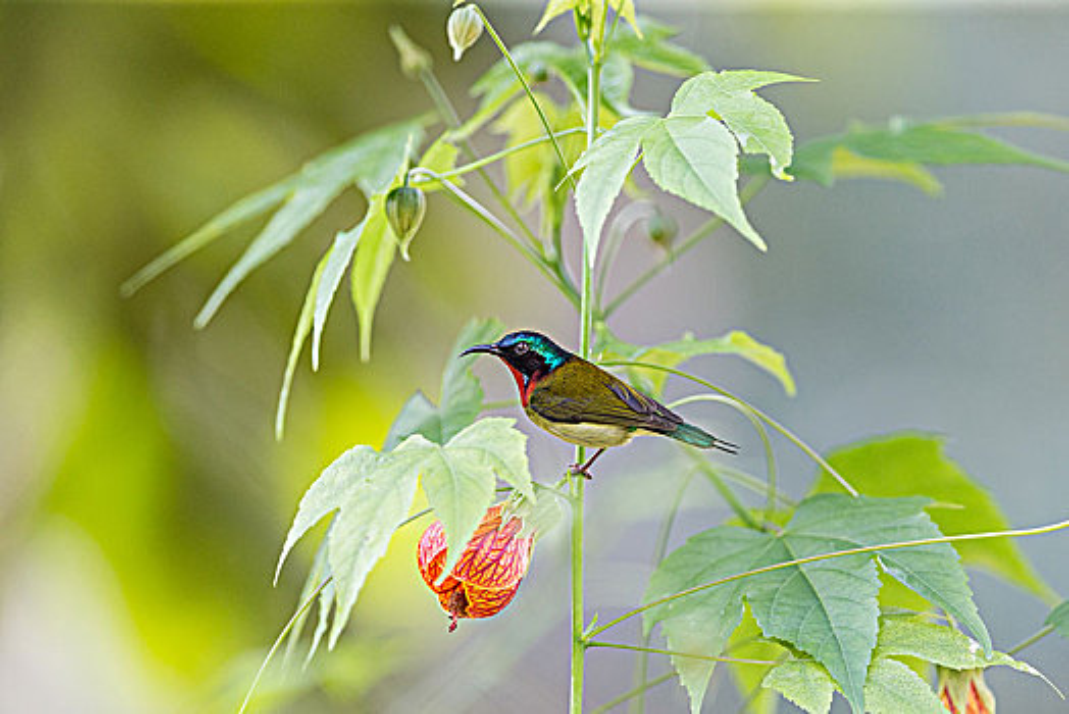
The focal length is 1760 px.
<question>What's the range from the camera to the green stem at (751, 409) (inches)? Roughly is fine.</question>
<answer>25 in</answer>
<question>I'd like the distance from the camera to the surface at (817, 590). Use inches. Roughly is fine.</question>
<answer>23 in</answer>
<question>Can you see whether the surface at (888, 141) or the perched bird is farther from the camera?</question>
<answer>the surface at (888, 141)</answer>
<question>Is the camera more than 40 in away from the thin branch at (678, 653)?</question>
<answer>no</answer>
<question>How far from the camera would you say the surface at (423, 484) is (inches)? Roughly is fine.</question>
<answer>21 in</answer>
